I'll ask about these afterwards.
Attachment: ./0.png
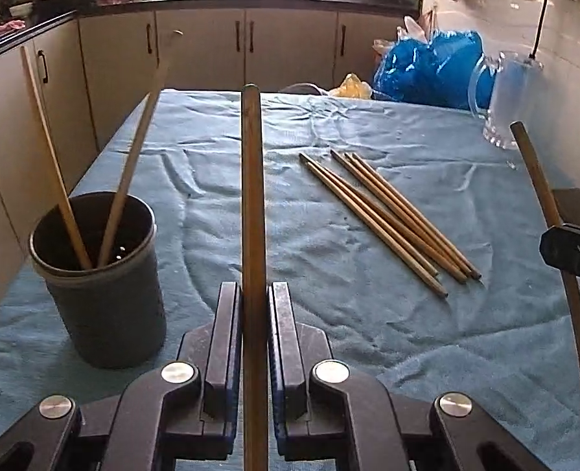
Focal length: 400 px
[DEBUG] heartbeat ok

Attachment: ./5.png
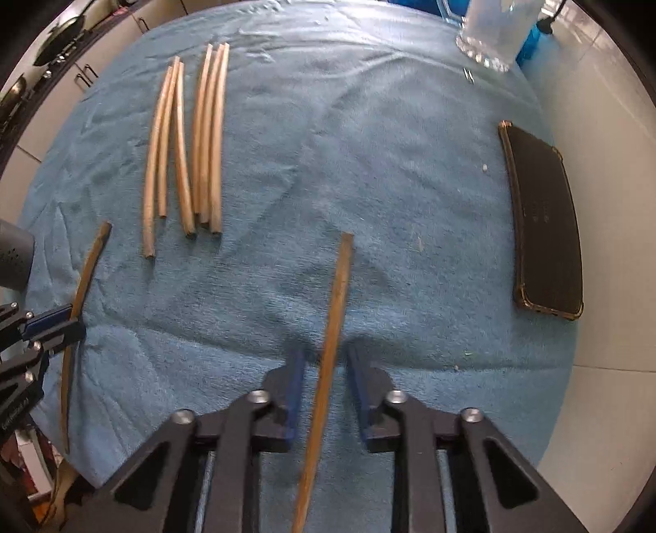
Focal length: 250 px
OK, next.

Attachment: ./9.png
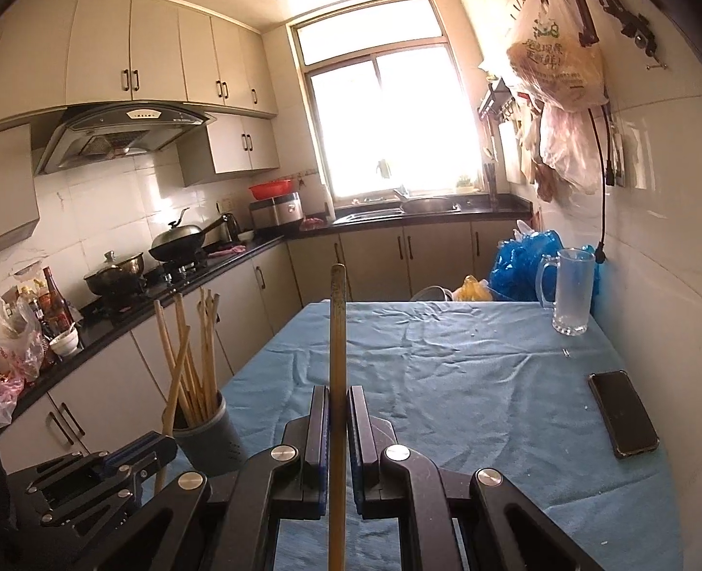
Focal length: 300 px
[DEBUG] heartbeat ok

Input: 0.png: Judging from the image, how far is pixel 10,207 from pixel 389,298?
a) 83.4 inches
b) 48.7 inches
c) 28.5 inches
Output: b) 48.7 inches
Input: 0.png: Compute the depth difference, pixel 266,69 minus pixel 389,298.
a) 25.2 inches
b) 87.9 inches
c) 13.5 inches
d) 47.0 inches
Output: d) 47.0 inches
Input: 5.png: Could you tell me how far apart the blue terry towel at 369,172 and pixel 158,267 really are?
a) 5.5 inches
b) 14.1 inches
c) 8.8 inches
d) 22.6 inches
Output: a) 5.5 inches
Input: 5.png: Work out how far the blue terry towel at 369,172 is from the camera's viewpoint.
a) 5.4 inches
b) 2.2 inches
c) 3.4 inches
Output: a) 5.4 inches
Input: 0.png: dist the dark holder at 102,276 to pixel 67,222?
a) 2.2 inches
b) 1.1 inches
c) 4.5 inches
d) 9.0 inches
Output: a) 2.2 inches
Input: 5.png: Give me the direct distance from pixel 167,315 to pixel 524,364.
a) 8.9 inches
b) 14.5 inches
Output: a) 8.9 inches
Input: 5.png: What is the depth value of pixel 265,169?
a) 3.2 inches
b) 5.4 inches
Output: b) 5.4 inches
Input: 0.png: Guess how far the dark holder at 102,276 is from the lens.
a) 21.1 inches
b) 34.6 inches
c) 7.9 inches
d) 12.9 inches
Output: c) 7.9 inches
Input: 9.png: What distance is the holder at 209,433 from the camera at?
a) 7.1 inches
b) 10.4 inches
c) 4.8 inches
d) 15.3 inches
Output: b) 10.4 inches
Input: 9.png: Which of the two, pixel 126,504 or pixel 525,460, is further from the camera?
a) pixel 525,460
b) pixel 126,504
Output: a) pixel 525,460
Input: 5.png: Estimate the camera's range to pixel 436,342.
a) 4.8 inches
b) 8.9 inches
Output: a) 4.8 inches
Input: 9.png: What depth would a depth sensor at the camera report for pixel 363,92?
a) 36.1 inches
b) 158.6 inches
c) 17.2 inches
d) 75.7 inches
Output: d) 75.7 inches
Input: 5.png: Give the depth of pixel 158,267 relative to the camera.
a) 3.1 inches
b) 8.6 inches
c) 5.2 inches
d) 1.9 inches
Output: c) 5.2 inches
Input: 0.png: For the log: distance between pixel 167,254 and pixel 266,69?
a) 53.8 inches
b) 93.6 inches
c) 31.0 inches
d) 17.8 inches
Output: a) 53.8 inches
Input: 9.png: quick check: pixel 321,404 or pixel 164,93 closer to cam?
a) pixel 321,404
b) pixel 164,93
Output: a) pixel 321,404
